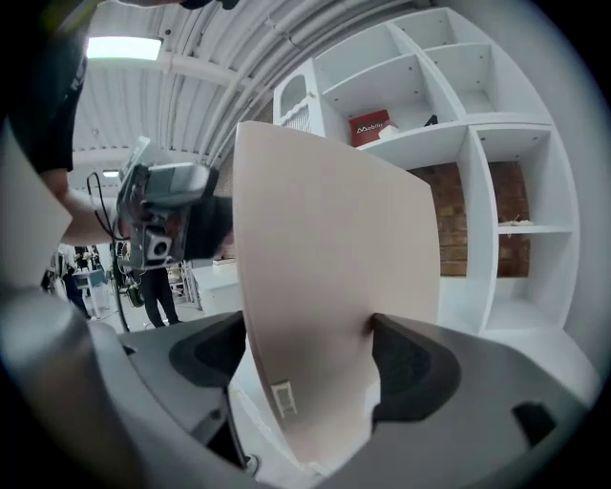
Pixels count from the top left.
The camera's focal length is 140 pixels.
<question>Measure how far point 370,118 and point 217,265 are from each other. In cm, please. Format: JSON</question>
<answer>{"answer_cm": 174.0}</answer>
<question>Need depth of point 217,265 from the camera. In cm, please. Format: JSON</question>
<answer>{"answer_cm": 139.1}</answer>
<question>How far away does point 312,308 sit from the point where this was shot (cm)? Format: JSON</question>
<answer>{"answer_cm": 6.5}</answer>
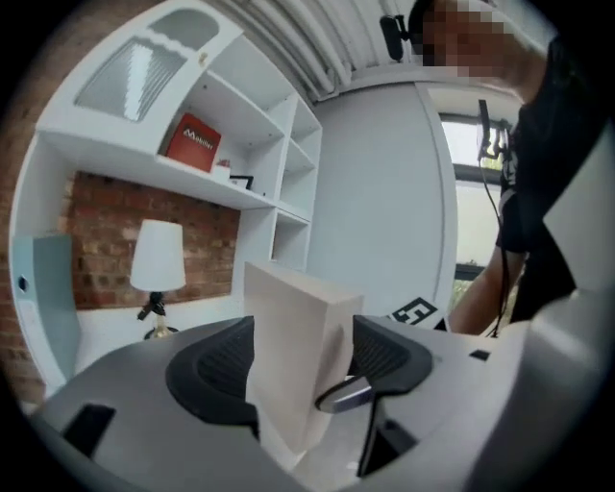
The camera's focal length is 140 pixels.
<question>Measure how far point 372,223 and point 386,235 are from each other. In cm, please. Format: JSON</question>
<answer>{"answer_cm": 12.0}</answer>
<question>Need depth of point 398,209 from the camera. In cm, please. Format: JSON</question>
<answer>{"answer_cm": 80.3}</answer>
<question>How far away does point 372,223 sit from the point where this was shot (cm)? Format: JSON</question>
<answer>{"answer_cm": 87.1}</answer>
